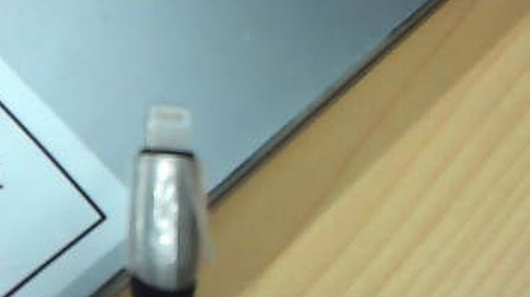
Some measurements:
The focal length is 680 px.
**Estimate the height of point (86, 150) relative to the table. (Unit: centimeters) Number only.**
1.9

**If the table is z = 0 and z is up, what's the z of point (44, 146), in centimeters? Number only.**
2.0

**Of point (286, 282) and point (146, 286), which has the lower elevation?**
point (286, 282)

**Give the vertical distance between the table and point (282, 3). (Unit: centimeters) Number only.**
1.9

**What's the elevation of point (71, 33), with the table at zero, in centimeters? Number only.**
1.9

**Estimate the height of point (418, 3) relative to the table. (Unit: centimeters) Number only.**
1.9

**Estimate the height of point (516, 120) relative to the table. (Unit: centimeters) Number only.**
0.0

